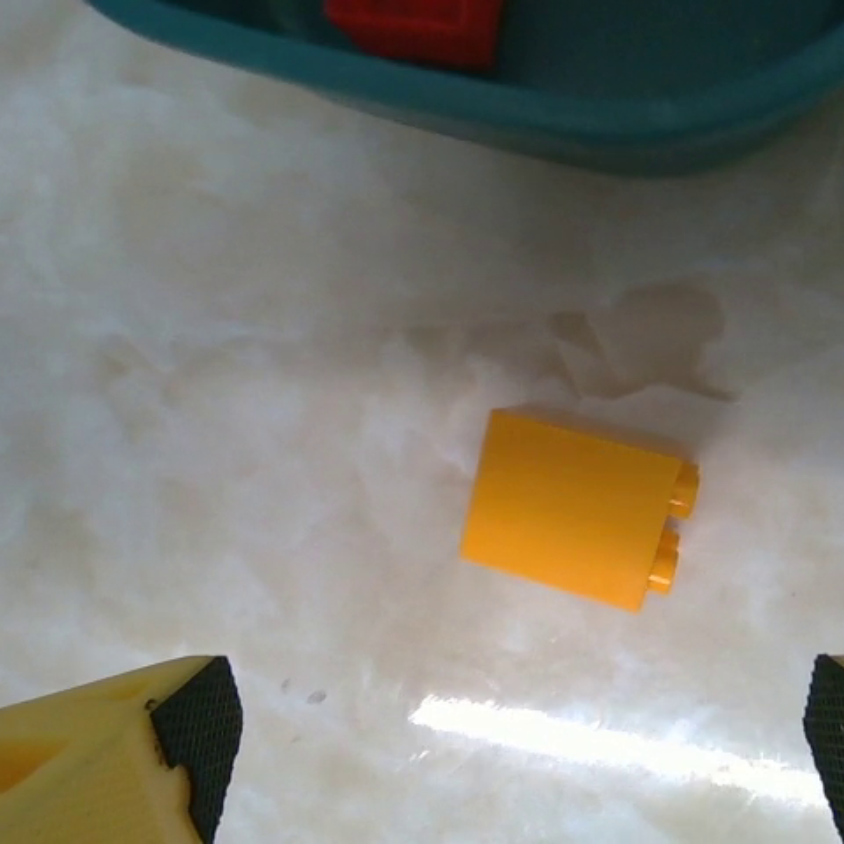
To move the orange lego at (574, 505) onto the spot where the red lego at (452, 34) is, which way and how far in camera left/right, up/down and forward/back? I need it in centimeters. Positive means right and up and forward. -2, 10, 1
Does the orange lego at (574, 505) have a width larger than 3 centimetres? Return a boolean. True
